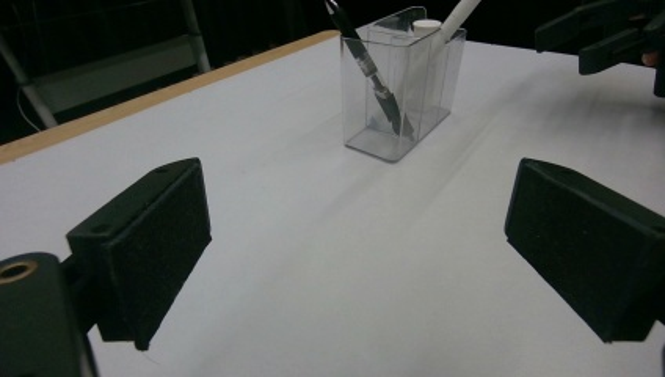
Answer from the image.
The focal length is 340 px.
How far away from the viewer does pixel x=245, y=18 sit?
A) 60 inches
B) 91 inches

B

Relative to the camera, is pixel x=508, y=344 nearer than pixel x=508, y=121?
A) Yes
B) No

A

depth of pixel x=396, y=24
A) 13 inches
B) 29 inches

A

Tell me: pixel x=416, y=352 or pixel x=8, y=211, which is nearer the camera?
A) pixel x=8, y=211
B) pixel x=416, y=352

B

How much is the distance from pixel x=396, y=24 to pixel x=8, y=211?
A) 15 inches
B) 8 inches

A

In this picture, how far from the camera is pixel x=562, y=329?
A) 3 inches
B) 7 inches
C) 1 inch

B

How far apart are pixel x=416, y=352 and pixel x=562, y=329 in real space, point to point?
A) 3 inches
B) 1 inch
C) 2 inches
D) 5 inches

A

